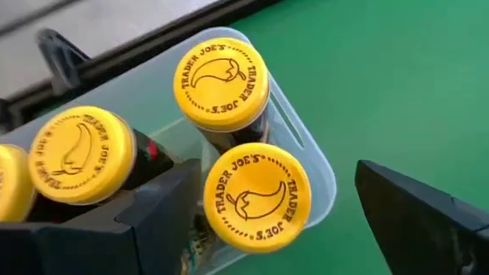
- What's the approach distance from the fingertips to the yellow-lidded spice jar at pixel (256, 194)? (Unit: cm)
- 0.6 cm
- please estimate depth for the small spice jar at pixel (93, 158)
(Unit: cm)
- 13.2 cm
- How far left/right must the TCP travel to sit in line with the small spice jar at pixel (93, 158)? (Unit: cm)
- left 8.3 cm
- Give the horizontal offset in the image from the fingertips to the yellow-lidded spice jar at pixel (256, 194). (Unit: cm)
- left 0.5 cm
